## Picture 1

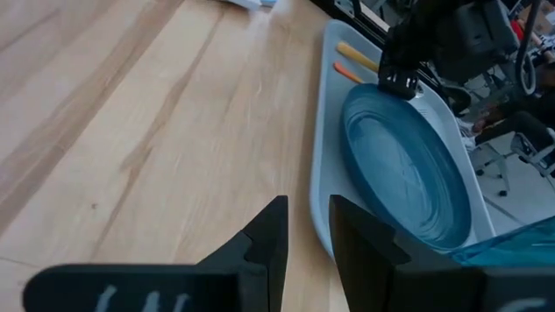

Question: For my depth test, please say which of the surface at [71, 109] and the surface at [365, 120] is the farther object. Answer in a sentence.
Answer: Checking the surface at [71, 109] against the surface at [365, 120], the farther from the camera turns out to be the surface at [365, 120].

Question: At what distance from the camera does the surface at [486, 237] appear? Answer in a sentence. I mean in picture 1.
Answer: Looking through the camera, the surface at [486, 237] is about 42.4 cm away.

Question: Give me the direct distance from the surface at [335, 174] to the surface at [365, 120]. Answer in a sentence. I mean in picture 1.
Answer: The vector from the surface at [335, 174] to the surface at [365, 120] has a length of 12.6 cm.

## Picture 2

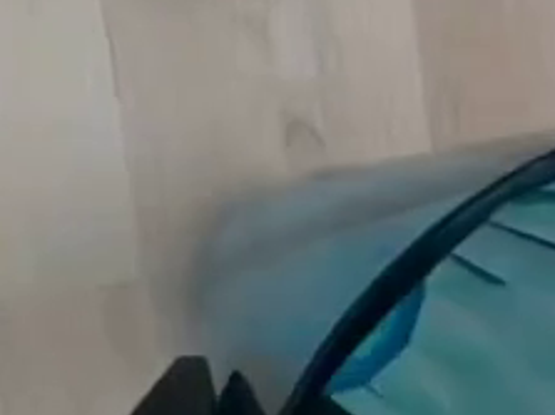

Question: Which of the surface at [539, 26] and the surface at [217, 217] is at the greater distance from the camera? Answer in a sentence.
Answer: When the surface at [539, 26] and the surface at [217, 217] are compared by camera distance, the farther is the surface at [539, 26].

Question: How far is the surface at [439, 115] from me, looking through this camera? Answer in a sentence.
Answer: Along the camera's viewing axis, the surface at [439, 115] is 25.2 cm out.

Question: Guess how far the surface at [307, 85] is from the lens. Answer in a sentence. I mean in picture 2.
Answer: The scene depth at the surface at [307, 85] is 23.7 cm.

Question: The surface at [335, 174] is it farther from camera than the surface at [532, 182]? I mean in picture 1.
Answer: no

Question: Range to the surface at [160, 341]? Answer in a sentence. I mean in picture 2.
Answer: The surface at [160, 341] lies at roughly 22.0 cm from the camera.

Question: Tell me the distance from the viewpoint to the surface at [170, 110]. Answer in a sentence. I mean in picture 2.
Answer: Along the camera's viewing axis, the surface at [170, 110] is 22.2 cm out.

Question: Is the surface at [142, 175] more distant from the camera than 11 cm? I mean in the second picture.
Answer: yes

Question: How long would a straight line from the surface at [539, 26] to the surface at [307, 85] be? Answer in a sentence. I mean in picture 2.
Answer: Measured point to point, the surface at [539, 26] and the surface at [307, 85] are 7.7 cm apart.

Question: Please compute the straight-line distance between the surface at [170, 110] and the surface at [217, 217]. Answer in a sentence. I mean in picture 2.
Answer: Measured point to point, the surface at [170, 110] and the surface at [217, 217] are 3.2 cm apart.

